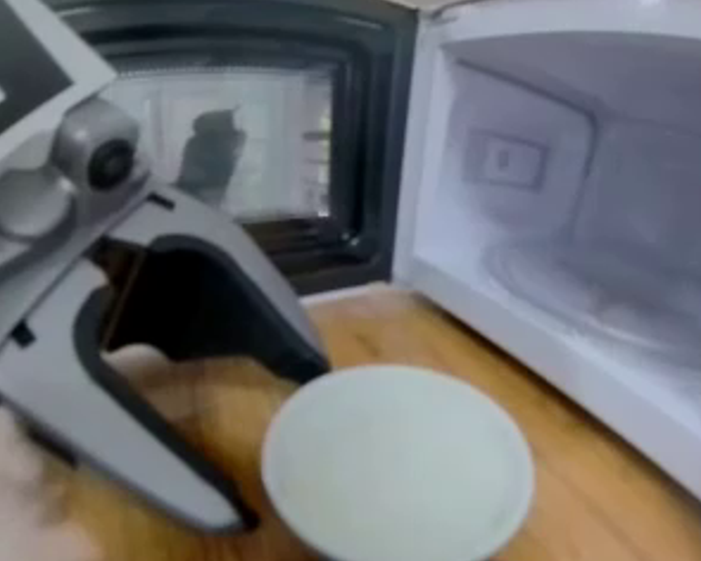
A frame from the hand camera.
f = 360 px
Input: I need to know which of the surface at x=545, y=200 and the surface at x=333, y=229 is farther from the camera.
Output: The surface at x=545, y=200
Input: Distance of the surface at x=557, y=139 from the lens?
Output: 39.1cm
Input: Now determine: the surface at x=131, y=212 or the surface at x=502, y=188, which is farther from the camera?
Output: The surface at x=502, y=188
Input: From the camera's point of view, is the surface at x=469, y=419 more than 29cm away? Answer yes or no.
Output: No
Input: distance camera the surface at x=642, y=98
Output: 29.1cm
